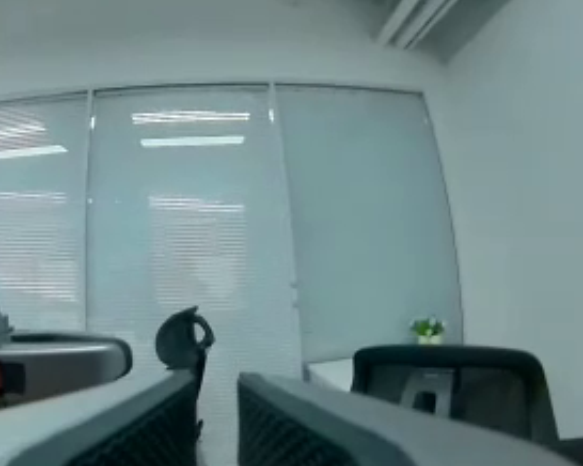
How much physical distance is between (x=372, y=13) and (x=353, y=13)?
0.552 feet

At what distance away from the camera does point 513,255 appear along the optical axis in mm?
1844

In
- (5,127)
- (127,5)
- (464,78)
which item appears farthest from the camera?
(464,78)

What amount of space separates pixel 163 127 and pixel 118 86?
376mm

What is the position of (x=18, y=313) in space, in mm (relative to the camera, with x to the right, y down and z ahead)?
(-1373, 438, 1265)

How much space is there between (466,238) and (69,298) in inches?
93.11

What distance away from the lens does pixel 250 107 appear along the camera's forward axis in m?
1.773

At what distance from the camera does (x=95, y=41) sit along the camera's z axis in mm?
1543

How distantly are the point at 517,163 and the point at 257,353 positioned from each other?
6.045ft

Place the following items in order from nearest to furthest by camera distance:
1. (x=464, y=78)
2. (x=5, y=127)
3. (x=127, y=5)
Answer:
(x=5, y=127) → (x=127, y=5) → (x=464, y=78)

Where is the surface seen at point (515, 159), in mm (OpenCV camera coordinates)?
(1363, -420, 1788)

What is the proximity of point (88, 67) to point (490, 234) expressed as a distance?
9.107ft

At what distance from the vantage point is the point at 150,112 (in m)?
1.601

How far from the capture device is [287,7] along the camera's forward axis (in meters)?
1.932

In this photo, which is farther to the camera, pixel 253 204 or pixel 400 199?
pixel 400 199

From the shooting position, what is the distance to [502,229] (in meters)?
1.914

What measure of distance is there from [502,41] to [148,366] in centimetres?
274.7

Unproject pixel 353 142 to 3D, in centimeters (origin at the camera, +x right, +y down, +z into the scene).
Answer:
(38.4, -54.4, 192.9)

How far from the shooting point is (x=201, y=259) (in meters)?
1.588

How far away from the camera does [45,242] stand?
1.355 m

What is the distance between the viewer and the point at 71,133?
1455 millimetres

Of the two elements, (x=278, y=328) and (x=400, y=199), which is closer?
(x=278, y=328)

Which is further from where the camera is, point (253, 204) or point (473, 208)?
point (473, 208)
